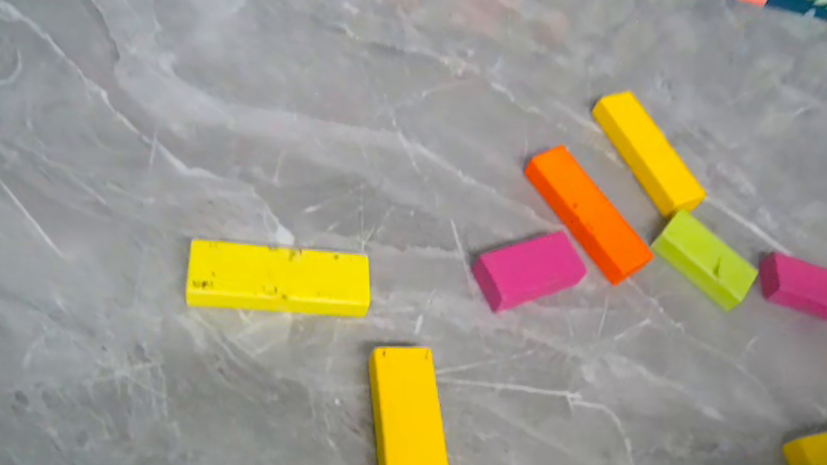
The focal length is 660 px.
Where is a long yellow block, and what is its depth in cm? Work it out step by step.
Location: (236, 275)
Edge pixels: (188, 272), (370, 288)
Apparent size = √((370 - 188)² + (288 - 272)²) = 183 px
Real size ≈ 8.8 cm
Depth = focal length · real size / apparent size = 660 · 8.8 / 183 = 31.7 cm
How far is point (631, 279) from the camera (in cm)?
40.3
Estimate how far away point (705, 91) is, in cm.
52.4
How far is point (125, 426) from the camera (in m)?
0.286
